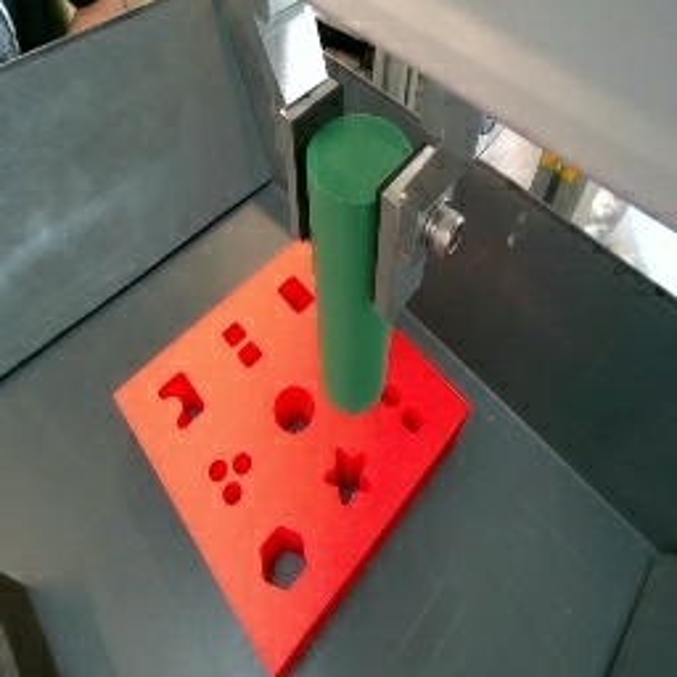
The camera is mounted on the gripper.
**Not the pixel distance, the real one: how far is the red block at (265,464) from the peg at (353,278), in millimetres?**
237 mm

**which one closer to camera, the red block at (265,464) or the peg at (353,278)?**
the peg

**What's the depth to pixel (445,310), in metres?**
0.444 m

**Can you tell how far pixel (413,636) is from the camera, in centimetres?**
32.8 cm

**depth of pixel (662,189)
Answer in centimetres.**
6.1 cm

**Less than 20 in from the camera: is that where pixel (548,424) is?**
yes

